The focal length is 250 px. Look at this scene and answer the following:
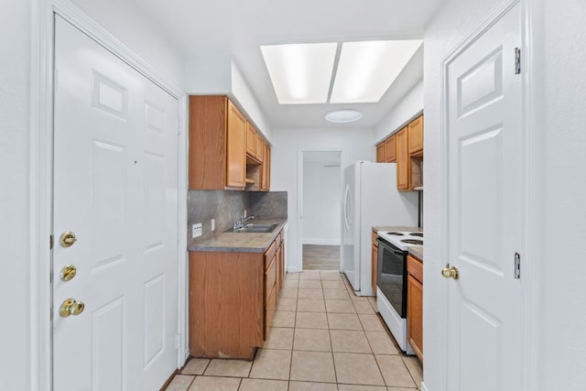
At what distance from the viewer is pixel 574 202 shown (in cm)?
70

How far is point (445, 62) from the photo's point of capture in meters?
1.35

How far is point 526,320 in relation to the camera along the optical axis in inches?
33.0

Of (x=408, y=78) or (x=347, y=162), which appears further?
(x=347, y=162)

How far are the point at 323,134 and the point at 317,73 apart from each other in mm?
1807

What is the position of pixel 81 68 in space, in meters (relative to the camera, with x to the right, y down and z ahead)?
(-0.89, -0.54, 1.05)

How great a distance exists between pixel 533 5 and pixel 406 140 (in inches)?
83.5

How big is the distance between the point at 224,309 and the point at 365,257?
1932 mm

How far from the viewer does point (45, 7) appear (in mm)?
884

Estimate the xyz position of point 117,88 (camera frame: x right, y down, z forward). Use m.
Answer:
(-0.89, -0.54, 1.26)

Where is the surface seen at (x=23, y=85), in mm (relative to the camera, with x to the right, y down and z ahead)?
(-895, -365, 826)

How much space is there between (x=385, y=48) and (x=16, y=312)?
8.17ft

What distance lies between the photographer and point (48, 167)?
0.91 metres

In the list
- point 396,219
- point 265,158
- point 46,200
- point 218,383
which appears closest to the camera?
point 46,200

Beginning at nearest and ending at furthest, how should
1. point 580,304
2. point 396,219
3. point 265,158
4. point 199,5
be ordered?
point 580,304 < point 199,5 < point 396,219 < point 265,158

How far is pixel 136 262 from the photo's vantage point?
1.42m

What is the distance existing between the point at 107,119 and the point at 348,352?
2302 mm

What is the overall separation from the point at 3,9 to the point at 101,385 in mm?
1516

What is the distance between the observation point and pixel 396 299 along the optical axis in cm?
218

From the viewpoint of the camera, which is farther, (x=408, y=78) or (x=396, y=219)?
(x=396, y=219)

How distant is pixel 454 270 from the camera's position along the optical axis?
1.26 m

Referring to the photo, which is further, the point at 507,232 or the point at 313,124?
the point at 313,124

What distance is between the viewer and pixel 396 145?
123 inches
